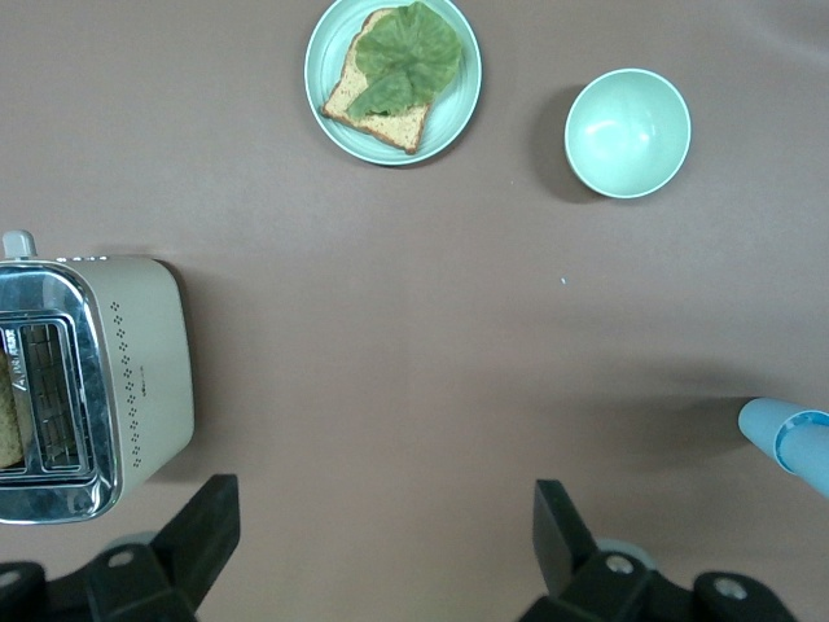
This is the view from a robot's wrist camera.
Left of the end effector or right of it, where's the toaster at (96, 382)?
(A) right (B) left

B

please estimate depth for the toaster at (96, 382)
(A) 0.461 m (B) 0.775 m

A

